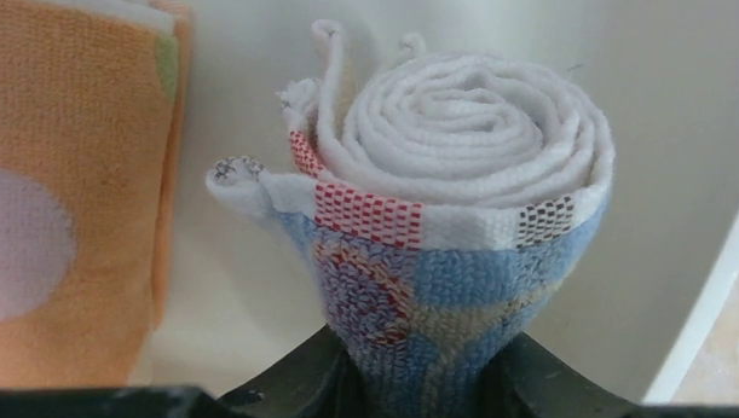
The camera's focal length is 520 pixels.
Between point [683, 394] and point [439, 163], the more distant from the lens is point [683, 394].
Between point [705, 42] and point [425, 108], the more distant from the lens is point [705, 42].
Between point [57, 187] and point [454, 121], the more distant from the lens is point [57, 187].
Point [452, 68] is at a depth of 10.2 cm.
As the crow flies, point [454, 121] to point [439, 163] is 1.1 cm.
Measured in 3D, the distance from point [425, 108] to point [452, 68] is 1.3 cm.
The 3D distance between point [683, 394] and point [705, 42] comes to 17.3 cm.
